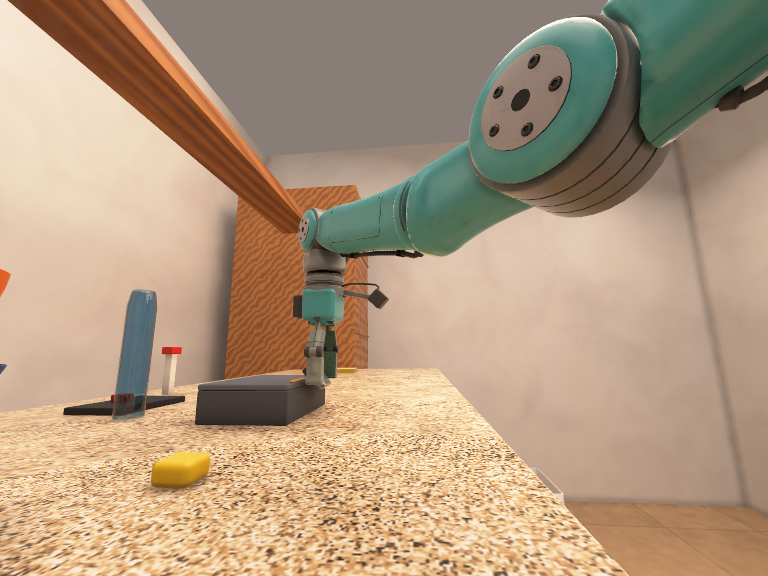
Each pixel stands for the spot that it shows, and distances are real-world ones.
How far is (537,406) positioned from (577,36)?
2.451 m

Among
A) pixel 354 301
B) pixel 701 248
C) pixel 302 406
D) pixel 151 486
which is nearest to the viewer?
pixel 151 486

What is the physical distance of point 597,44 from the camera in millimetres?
177

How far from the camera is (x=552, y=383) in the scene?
2.263 metres

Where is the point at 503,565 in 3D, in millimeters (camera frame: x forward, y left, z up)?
(150, -54, -125)

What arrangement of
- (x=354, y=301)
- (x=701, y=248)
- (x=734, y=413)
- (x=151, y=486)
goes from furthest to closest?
(x=701, y=248) → (x=734, y=413) → (x=354, y=301) → (x=151, y=486)

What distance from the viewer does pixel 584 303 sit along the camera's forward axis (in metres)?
2.335

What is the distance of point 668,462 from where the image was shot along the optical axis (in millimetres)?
2104

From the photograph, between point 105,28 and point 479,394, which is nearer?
point 105,28

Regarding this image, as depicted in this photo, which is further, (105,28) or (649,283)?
(649,283)

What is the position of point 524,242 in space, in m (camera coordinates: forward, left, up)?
(2.461, -1.041, 0.337)

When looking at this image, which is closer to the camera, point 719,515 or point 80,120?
point 80,120

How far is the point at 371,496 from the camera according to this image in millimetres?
222

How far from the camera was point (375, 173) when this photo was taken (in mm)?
2696

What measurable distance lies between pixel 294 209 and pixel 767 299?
2.599 meters

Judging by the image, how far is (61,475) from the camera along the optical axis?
0.877 ft

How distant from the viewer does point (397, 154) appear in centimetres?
270.6

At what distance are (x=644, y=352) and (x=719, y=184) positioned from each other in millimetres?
1173

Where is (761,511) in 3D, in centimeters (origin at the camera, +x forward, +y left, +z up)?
(192.9, -219.3, -129.8)

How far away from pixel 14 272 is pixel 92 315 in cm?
29.1

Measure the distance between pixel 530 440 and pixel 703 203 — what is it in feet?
6.519

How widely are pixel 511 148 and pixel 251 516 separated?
0.274m

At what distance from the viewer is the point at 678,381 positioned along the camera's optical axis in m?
2.182
